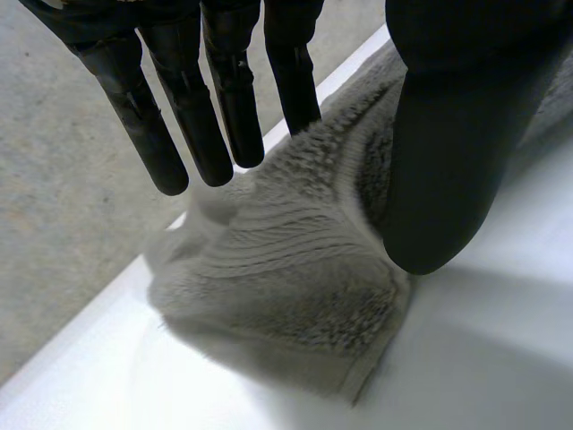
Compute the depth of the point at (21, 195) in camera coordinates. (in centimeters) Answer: 50.2
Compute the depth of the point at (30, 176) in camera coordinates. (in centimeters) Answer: 50.6
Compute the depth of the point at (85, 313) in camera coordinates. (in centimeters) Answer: 51.6
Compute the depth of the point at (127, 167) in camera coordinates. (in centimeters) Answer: 56.5
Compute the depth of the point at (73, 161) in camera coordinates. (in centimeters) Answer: 53.0
